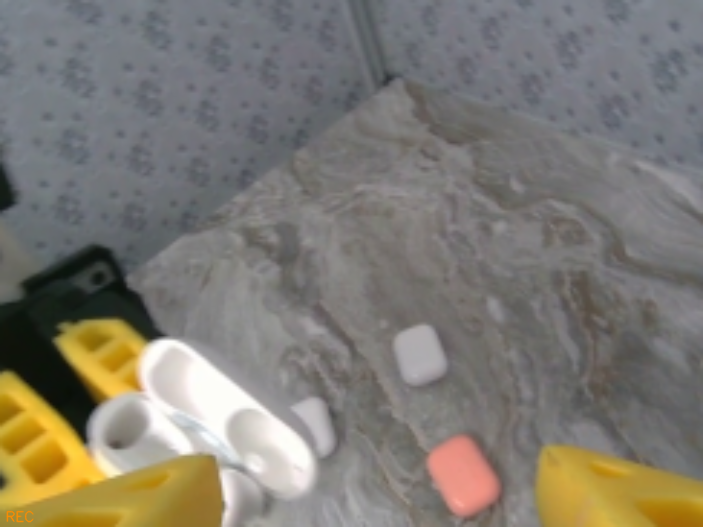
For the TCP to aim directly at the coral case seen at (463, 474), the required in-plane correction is 7.0 cm to the right and 23.6 cm down.
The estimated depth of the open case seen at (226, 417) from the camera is 14.4 cm.
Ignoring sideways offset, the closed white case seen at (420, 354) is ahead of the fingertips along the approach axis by 33.5 cm.
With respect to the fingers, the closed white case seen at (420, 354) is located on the right.
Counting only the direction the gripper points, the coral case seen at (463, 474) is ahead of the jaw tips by 22.8 cm.
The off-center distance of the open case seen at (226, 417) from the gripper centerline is 4.1 cm to the left.
